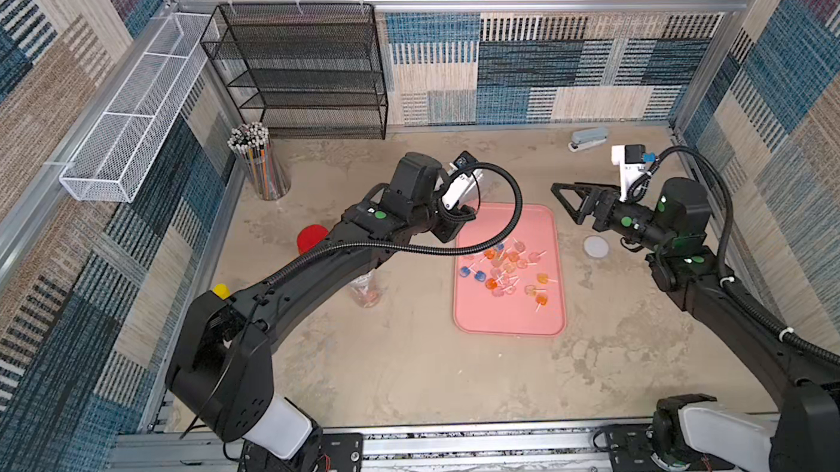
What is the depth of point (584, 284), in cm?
94.4
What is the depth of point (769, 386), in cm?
48.1
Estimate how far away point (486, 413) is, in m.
0.797
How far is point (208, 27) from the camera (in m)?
0.894
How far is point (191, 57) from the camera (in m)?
0.839
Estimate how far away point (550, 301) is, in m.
0.919
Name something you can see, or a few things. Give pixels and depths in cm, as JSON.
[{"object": "white jar lid", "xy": [593, 245], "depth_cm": 100.5}, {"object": "black wire shelf rack", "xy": [299, 70], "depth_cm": 112.5}, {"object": "cup of coloured pencils", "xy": [253, 140], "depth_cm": 95.9}, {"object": "white wire mesh basket", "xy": [172, 56], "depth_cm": 89.4}]
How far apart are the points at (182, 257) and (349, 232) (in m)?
0.605
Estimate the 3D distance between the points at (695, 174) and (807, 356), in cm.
79.3
